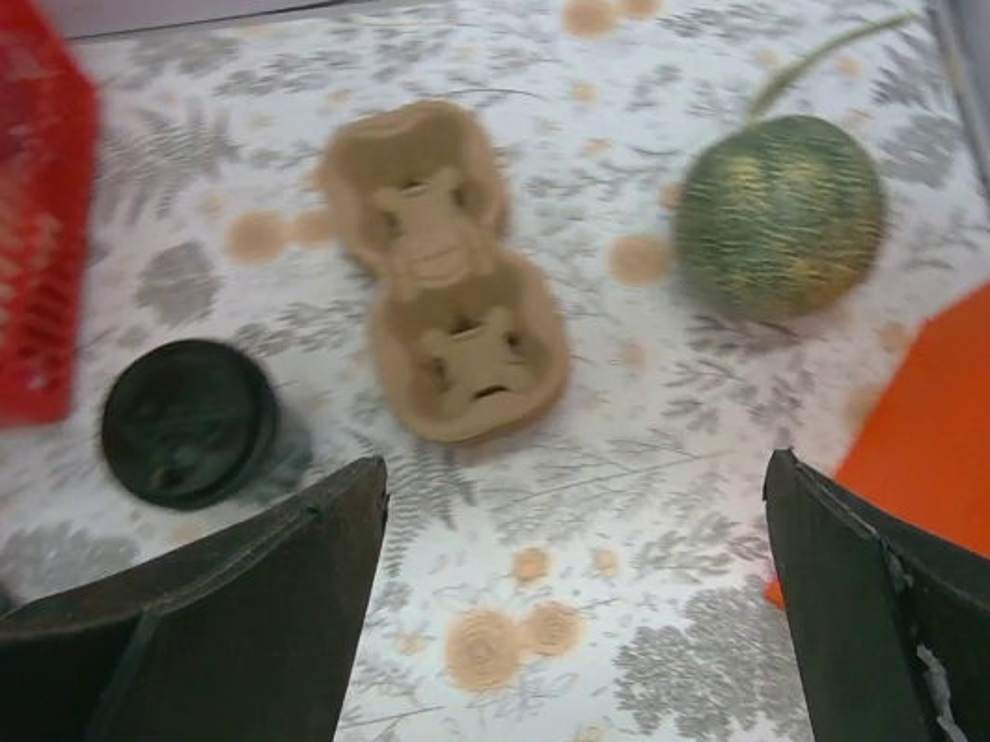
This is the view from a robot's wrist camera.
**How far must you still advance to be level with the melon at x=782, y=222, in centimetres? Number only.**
22.2

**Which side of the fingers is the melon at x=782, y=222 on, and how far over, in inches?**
4.0 to the right

